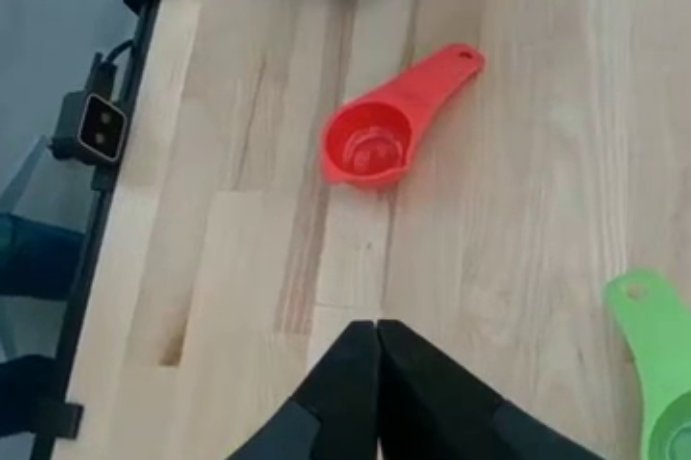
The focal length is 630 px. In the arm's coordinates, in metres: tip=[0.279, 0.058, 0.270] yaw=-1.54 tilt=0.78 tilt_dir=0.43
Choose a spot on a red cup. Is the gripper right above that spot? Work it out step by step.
Red cup: pixel (378, 126)
Going straight down, the gripper lands at: (504, 429)
Error right in the image: about -0.061 m
Error up in the image: about 0.194 m
Image right, in the arm's axes = (cos(yaw), sin(yaw)) = (cos(-1.54), sin(-1.54)) = (0.031, -1.000)
Image up, in the arm's axes = (-sin(yaw), cos(yaw)) = (1.000, 0.031)
Move = error right * image right + error up * image up = -0.061 * (0.031, -1.000) + 0.194 * (1.000, 0.031) = (0.192, 0.067) m
Target = tip + move = (0.279, 0.058) + (0.192, 0.067) = (0.471, 0.125) m
Length of the move = sqrt(0.192^2 + 0.067^2) = 0.203 m
Lined up (within 0.02 m)? 0.203 >= 0.02, so no
